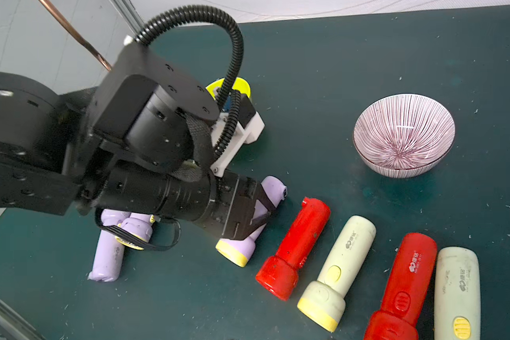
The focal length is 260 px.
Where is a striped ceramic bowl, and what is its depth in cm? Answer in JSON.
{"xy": [404, 132], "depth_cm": 36.8}
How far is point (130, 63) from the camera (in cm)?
16.5
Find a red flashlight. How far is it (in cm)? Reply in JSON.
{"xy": [278, 274], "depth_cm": 30.3}
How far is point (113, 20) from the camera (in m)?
0.757
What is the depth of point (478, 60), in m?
0.409
